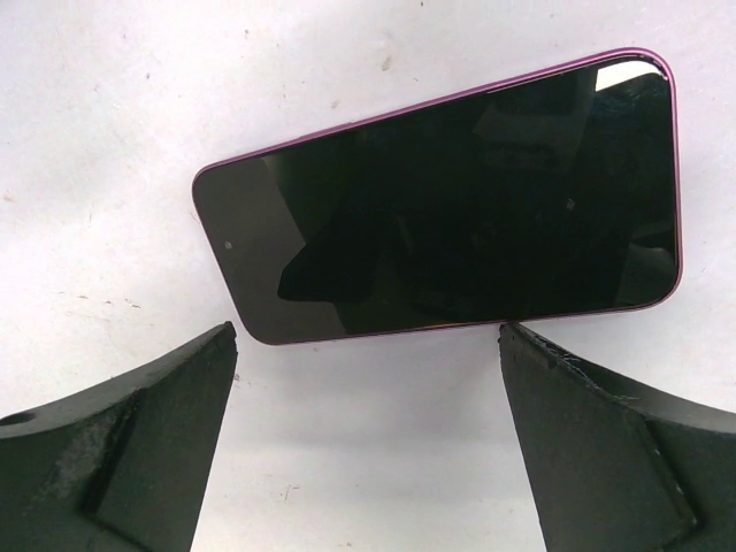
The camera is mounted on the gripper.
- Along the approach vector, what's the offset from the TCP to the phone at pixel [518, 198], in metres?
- Roughly 0.023 metres.
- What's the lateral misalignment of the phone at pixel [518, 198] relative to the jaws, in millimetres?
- 46 millimetres to the right.
